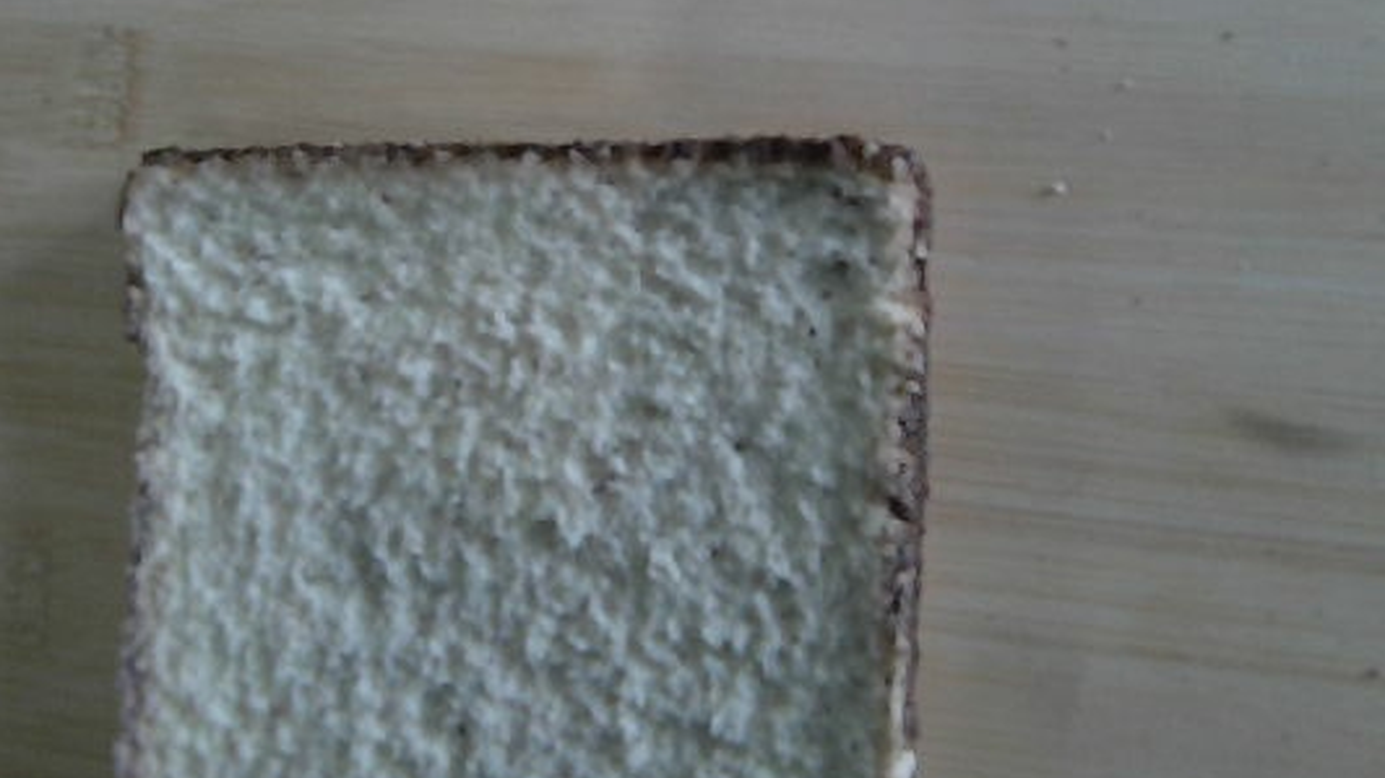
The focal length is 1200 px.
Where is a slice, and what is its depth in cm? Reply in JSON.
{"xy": [532, 456], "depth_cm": 15.8}
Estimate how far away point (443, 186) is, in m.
0.16
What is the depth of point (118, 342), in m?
0.18
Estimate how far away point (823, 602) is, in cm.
15.0
